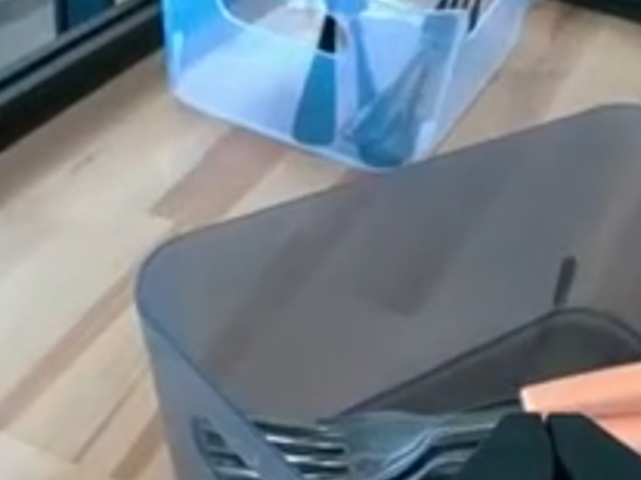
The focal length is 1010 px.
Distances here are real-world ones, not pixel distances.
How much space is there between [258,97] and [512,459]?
14.66 inches

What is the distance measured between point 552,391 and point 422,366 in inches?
2.86

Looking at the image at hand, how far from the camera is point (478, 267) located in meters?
0.343

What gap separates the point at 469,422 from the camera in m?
0.276

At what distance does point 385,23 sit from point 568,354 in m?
0.153

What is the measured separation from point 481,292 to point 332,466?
105mm

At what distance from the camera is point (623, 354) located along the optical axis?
1.154ft

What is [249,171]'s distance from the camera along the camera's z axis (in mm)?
430

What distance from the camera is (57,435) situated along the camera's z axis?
1.000 ft

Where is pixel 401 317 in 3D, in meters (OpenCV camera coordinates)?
(0.028, 0.027, 0.343)

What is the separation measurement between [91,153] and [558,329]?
0.673 ft

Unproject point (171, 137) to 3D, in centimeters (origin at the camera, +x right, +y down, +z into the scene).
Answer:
(-6.2, -4.3, 44.6)

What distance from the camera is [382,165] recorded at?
0.443m

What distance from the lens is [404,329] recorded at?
1.134ft

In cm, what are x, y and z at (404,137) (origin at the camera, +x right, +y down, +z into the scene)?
(3.7, -4.4, 43.6)

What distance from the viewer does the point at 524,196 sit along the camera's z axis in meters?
0.335

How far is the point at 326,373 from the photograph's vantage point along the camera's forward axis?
1.076ft
